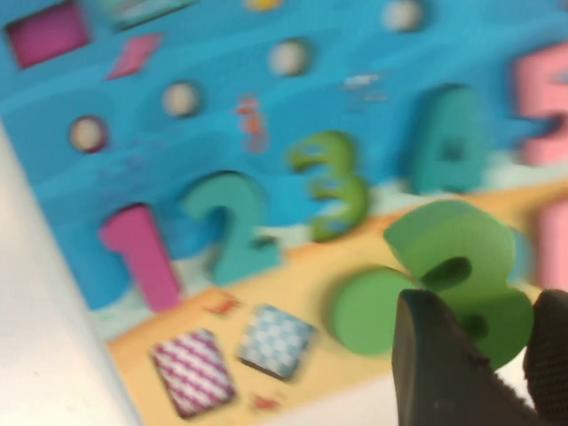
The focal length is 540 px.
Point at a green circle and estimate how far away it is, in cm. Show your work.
Pixel: (359, 311)
Edges: (350, 350), (381, 268)
Size in the image = √((381 - 350)² + (350 - 268)²) = 88 px
Physical size ≈ 3.5 cm
Depth = focal length × physical size / size in the image = 540 × 3.5 / 88 = 21.5 cm
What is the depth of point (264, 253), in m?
0.20
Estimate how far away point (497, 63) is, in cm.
19.7
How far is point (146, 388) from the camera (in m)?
0.22
